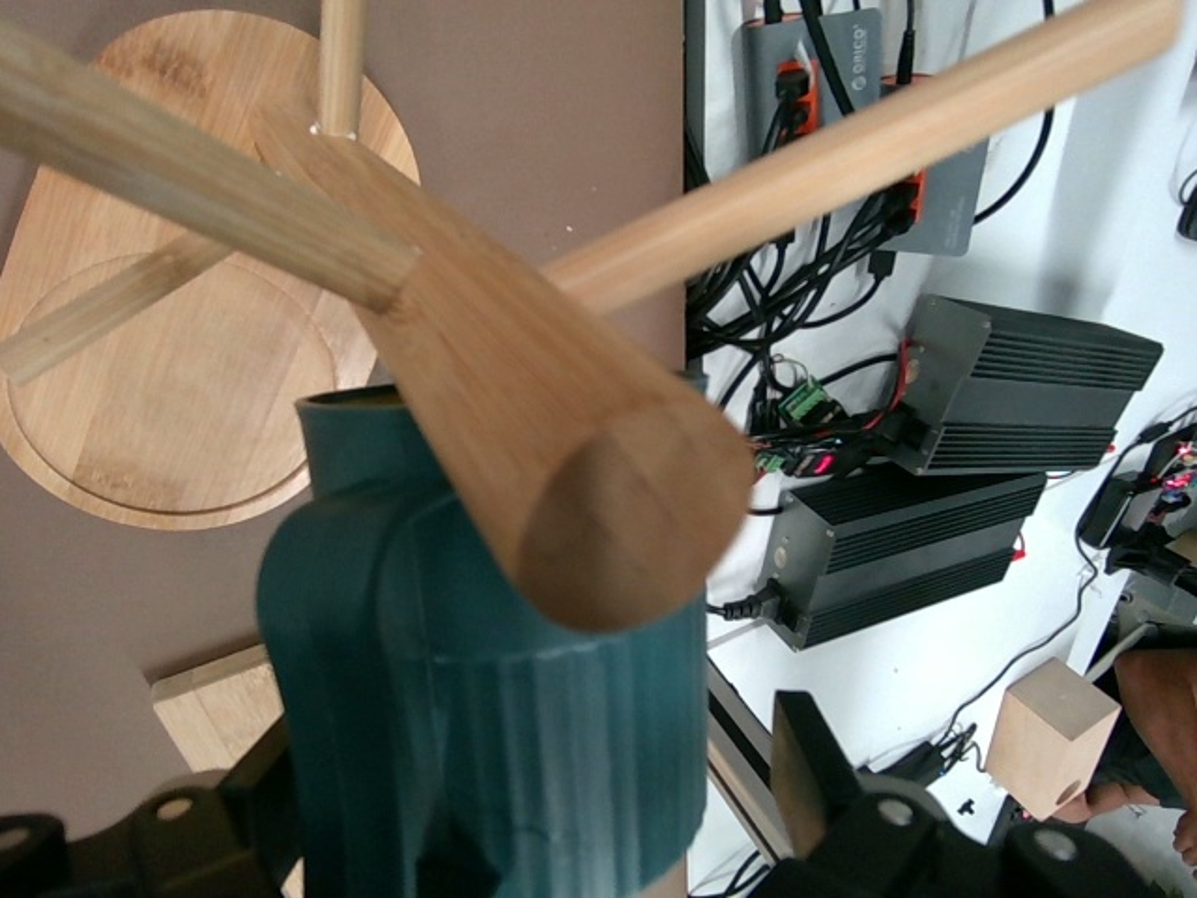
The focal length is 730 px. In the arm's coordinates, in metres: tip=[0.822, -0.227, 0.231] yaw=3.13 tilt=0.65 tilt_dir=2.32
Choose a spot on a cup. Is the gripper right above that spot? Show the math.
Cup: at (489, 711)
Where the gripper would land: (357, 375)
Error right in the image ~ -0.025 m (measured parallel to the ground, though from here the point appears right of the landing spot)
Error up in the image ~ 0.066 m (measured parallel to the ground, though from here the point appears below the landing spot)
Image right, in the arm's axes = (cos(yaw), sin(yaw)) = (cos(3.13), sin(3.13)) = (-1.000, 0.012)
Image up, in the arm's axes = (-sin(yaw), cos(yaw)) = (-0.012, -1.000)
Move = error right * image right + error up * image up = -0.025 * (-1.000, 0.012) + 0.066 * (-0.012, -1.000) = (0.024, -0.066) m
New position = tip + move = (0.822, -0.227) + (0.024, -0.066) = (0.846, -0.293) m
Distance to move = sqrt(0.024**2 + (-0.066)**2) = 0.070 m
Lined up (within 0.02 m)? 0.070 >= 0.02, so no
